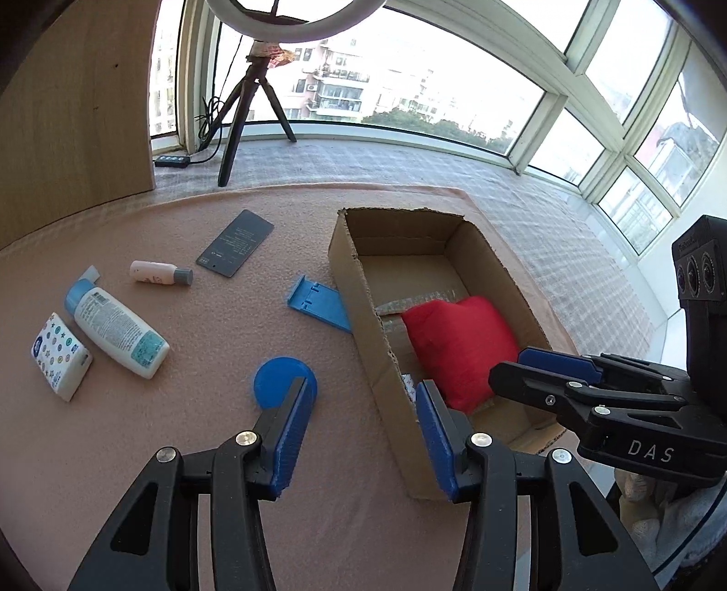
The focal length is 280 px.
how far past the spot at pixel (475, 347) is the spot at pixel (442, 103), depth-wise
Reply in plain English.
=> Estimated 34.6 centimetres.
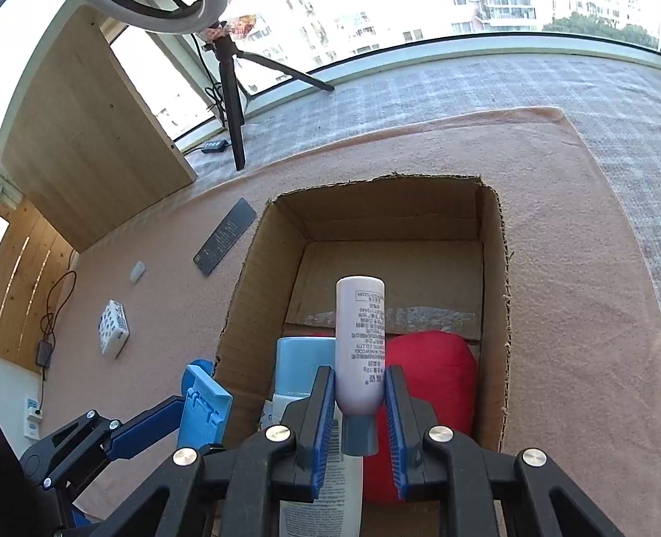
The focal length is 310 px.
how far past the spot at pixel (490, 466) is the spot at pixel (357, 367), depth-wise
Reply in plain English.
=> Estimated 5.0 centimetres.
